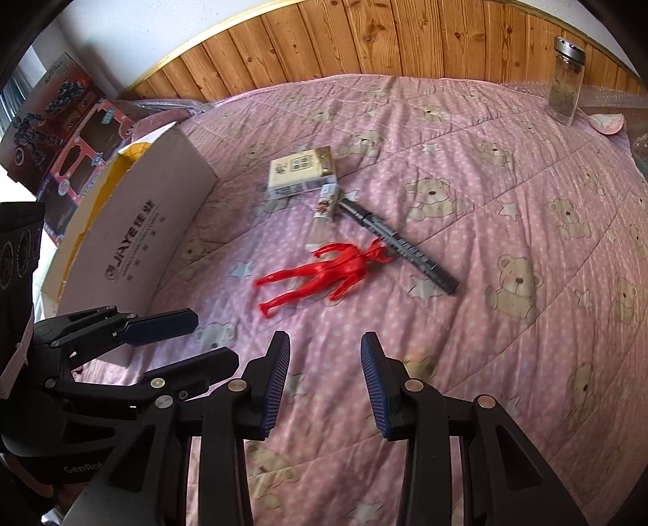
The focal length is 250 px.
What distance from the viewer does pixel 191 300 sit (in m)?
0.246

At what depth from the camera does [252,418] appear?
0.067 metres

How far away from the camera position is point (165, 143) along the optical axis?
0.765ft

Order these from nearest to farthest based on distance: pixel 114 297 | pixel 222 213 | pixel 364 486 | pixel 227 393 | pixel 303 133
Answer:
pixel 227 393
pixel 364 486
pixel 114 297
pixel 222 213
pixel 303 133

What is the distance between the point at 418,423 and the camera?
0.197 feet

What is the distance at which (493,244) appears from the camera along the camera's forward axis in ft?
0.616

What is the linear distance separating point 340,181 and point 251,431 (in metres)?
0.256

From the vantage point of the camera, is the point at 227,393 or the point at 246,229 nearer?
the point at 227,393

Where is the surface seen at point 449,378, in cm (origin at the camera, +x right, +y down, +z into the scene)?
(9.2, 7.6, 15.4)

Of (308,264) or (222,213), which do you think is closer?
(308,264)

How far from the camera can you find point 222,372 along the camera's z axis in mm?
117

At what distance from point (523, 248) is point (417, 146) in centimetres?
17.6

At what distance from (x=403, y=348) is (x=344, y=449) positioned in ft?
0.291

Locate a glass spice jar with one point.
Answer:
(567, 89)

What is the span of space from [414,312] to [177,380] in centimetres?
16.6

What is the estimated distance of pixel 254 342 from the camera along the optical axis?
0.208 meters

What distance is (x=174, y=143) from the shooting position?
0.244 m

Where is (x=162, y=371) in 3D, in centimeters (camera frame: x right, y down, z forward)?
(-7.4, 4.4, 9.0)
